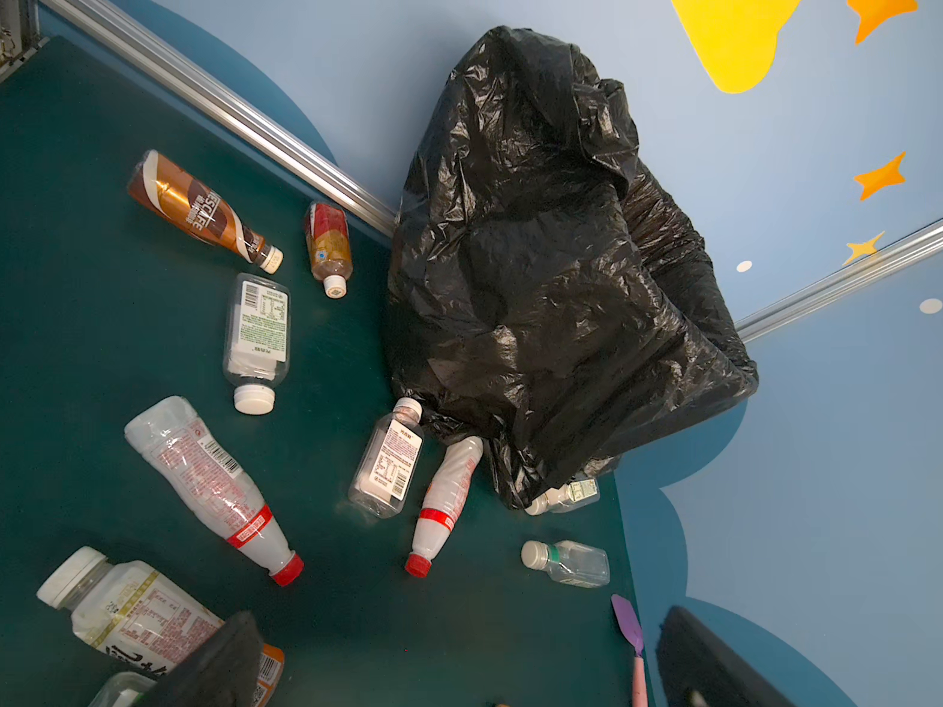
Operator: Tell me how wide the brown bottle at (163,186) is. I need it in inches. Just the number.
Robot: 2.1
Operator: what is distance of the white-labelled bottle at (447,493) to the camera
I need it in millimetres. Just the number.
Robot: 541
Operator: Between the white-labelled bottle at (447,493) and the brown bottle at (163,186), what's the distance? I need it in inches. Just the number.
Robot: 18.4
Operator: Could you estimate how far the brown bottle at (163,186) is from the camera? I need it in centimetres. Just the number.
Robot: 43.5
